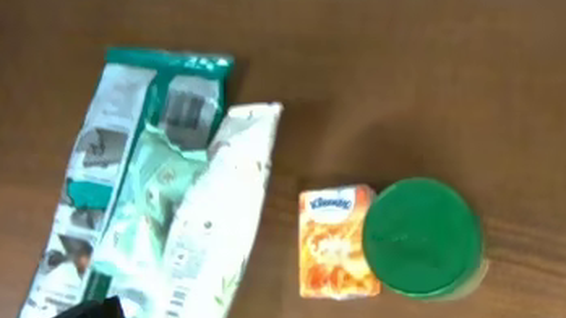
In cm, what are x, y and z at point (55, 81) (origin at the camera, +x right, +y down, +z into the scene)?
(-22.7, -7.9, 57.7)

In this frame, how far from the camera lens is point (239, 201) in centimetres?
40.7

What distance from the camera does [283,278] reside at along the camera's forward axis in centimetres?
40.9

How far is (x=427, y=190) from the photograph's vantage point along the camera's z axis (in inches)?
11.47

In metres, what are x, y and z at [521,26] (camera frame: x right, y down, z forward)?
(0.183, -0.102, 0.378)

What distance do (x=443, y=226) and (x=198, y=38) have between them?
0.322 meters

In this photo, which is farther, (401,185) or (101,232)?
(101,232)

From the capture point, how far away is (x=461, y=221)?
10.95 inches

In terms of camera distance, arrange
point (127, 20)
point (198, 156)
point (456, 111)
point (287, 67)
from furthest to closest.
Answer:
point (127, 20), point (287, 67), point (198, 156), point (456, 111)

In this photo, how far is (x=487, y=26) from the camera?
0.390 m

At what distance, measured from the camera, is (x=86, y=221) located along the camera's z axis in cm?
48.1

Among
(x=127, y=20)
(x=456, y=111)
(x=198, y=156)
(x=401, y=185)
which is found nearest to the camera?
(x=401, y=185)

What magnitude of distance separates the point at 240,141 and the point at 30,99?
0.930 ft

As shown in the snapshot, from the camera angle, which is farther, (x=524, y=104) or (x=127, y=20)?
(x=127, y=20)

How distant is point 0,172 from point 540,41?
1.706 feet

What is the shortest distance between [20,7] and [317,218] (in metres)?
0.460

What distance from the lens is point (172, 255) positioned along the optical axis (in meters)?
0.412

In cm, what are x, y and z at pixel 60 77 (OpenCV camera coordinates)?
(-22.2, -8.4, 57.6)

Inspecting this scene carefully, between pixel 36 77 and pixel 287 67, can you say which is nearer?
pixel 287 67

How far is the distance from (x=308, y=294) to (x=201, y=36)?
0.270 m

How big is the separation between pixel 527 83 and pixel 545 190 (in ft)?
0.268

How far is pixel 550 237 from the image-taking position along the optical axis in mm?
331

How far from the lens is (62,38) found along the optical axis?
0.592 meters
